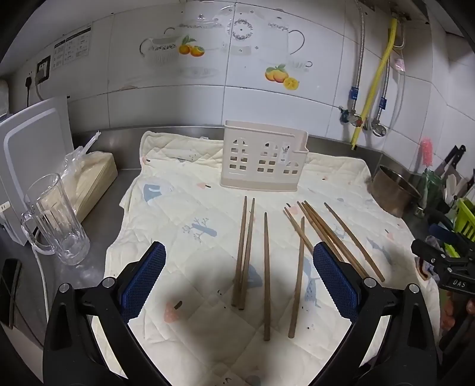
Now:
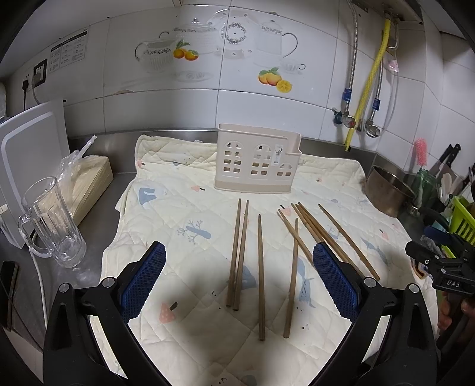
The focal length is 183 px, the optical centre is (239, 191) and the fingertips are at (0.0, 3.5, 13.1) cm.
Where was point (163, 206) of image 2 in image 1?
[169, 203]
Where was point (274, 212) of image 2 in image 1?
[281, 210]
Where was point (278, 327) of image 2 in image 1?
[283, 327]
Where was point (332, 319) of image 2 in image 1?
[338, 319]
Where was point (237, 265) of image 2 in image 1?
[243, 264]
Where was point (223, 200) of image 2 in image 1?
[230, 197]
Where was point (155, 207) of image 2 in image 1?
[160, 204]
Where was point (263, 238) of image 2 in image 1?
[269, 236]
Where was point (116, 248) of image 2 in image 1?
[120, 246]
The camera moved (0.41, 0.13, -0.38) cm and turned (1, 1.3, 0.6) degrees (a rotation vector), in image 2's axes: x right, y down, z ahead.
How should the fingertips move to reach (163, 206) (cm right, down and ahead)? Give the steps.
Same point in image 1: (169, 203)
Lens distortion: small
Corrected for the turn = (169, 203) rotated by (-1, -1.3, -0.6) degrees = (164, 207)
Parallax in x = 164 − 163 = 1 px, too small to triangulate
Estimated depth ≈ 34.5 cm
Right of the camera ≈ -15.2 cm
Down from the camera ≈ 2.9 cm
From the fingertips = (right, down, depth) − fingertips = (-15.2, 2.9, 34.5) − (0.0, 3.5, 13.1) = (-15.2, -0.6, 21.4) cm
Is that point where the fingertips would close? no
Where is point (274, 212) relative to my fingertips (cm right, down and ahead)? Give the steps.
Same point in image 1: (281, 210)
Lens distortion: small
Corrected for the turn = (281, 210) rotated by (-1, -1.3, -0.6) degrees = (277, 213)
Parallax in x = 277 − 274 = 3 px, too small to triangulate
Estimated depth ≈ 37.9 cm
Right of the camera ≈ 7.5 cm
Down from the camera ≈ 4.3 cm
From the fingertips = (right, down, depth) − fingertips = (7.5, 4.3, 37.9) − (0.0, 3.5, 13.1) = (7.5, 0.8, 24.8) cm
Is that point where the fingertips would close? no
